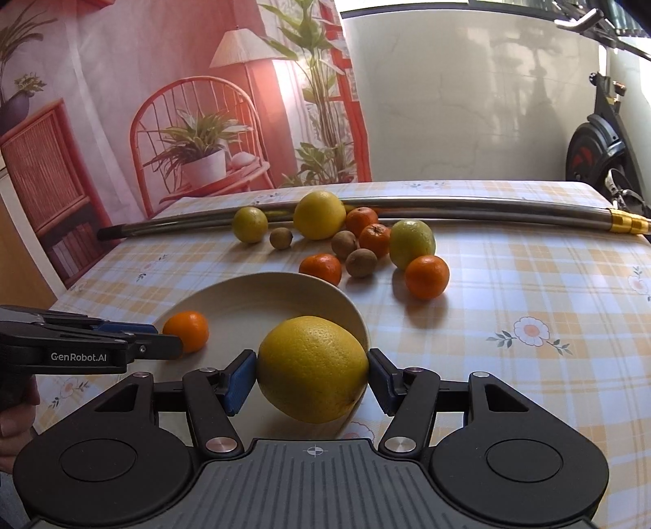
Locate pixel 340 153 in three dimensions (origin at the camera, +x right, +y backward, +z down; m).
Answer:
(0.112, -1.119, -0.519)

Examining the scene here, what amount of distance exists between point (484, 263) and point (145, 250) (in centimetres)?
51.0

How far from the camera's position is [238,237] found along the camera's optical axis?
0.38m

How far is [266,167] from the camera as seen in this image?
37.37 inches

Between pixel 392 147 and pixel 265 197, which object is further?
pixel 392 147

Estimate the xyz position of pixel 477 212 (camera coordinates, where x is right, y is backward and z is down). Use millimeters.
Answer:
(192, -310, -84)

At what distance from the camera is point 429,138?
1.21m

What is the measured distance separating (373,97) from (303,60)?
438 mm

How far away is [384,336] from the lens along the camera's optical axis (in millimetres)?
223

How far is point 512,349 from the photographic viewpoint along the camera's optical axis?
18.0cm

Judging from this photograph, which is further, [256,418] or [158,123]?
[158,123]

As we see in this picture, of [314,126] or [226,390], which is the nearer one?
[226,390]

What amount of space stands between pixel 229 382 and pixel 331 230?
0.874ft

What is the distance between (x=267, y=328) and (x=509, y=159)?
1440 millimetres

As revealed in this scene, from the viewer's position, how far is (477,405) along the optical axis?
0.219 feet

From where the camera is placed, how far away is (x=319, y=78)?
931 mm

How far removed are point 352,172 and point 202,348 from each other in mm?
1118

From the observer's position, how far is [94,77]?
485 mm

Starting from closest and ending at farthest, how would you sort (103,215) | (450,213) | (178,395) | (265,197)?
(178,395)
(450,213)
(265,197)
(103,215)

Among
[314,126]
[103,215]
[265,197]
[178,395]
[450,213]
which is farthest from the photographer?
[314,126]

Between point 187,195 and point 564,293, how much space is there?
89.0 cm

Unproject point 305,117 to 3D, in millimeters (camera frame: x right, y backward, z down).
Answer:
(-25, -963, -594)

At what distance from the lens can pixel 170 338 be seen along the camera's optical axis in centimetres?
20.4
